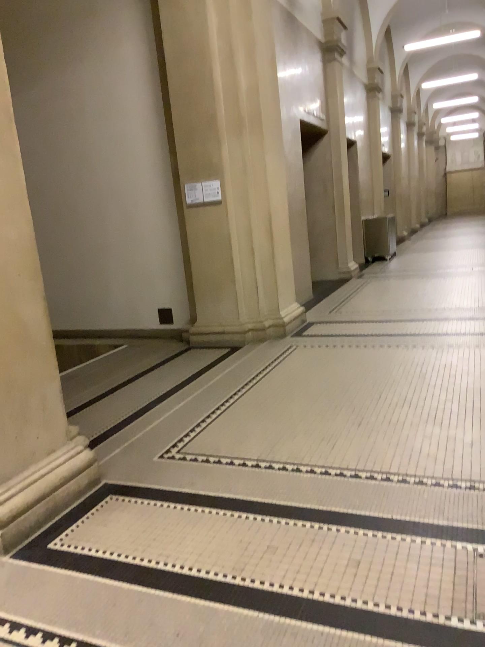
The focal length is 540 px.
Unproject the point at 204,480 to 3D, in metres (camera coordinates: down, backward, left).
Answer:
(0.90, -2.97, 0.20)

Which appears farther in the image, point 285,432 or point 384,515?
point 285,432

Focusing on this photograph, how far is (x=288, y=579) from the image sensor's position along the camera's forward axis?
2100mm

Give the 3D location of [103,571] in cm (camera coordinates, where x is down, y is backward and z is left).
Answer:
(107, -226, 58)

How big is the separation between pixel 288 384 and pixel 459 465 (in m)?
1.77

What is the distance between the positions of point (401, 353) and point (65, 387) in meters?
3.08

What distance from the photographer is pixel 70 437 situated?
3045mm

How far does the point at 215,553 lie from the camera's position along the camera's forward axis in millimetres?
2285

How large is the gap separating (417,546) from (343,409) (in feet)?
5.15

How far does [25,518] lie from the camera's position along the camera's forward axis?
2568 millimetres

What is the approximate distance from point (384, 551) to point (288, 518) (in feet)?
1.58

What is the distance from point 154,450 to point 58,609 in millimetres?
1406

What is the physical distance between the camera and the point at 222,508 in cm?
268

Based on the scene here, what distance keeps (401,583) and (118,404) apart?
2844 millimetres

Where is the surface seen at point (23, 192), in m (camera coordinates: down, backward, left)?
(-0.63, -2.73, 1.11)

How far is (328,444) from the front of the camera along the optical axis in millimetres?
3236

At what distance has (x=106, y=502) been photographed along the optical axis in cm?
286

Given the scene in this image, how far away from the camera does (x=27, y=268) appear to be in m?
2.73

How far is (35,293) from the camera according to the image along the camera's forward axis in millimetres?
2785
